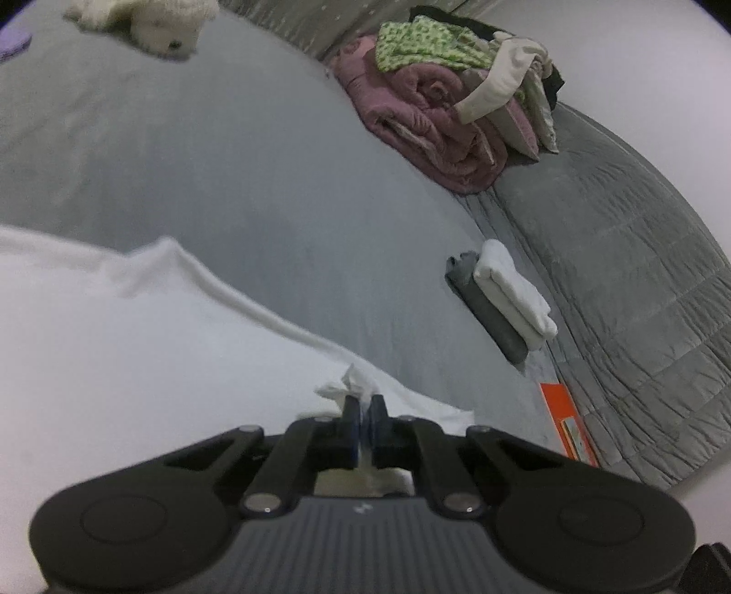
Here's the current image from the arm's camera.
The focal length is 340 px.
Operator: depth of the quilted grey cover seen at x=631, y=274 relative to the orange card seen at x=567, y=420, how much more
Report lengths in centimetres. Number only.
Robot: 12.1
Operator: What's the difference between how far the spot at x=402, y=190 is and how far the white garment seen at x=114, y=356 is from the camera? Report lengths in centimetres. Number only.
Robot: 53.2
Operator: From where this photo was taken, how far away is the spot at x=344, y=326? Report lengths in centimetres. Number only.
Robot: 28.9
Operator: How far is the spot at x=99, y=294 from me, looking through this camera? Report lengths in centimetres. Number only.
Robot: 13.9
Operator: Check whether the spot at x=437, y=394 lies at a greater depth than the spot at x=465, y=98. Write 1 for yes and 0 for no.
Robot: 0
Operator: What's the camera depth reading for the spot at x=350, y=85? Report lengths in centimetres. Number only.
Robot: 94.4
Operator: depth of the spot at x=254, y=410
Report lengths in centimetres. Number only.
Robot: 17.8
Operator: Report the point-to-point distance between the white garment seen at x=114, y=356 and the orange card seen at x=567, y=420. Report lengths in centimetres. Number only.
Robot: 70.4
